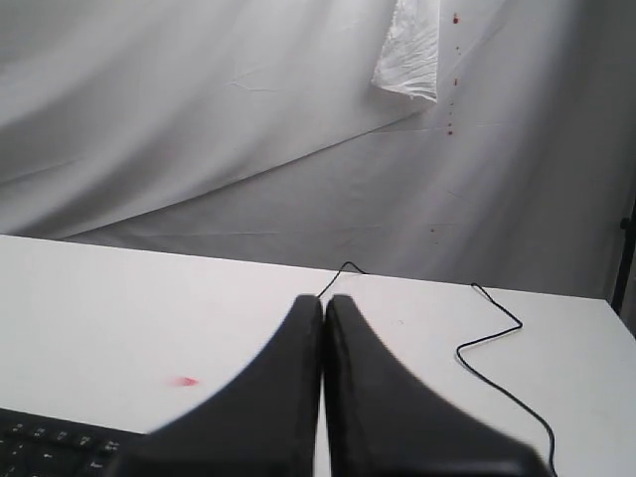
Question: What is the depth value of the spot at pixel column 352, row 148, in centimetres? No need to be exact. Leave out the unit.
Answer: 123

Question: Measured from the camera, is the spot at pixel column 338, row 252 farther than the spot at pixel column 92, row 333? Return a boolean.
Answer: True

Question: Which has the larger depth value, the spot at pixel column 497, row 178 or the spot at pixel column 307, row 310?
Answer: spot at pixel column 497, row 178

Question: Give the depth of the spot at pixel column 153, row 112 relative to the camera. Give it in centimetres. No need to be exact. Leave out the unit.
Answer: 122

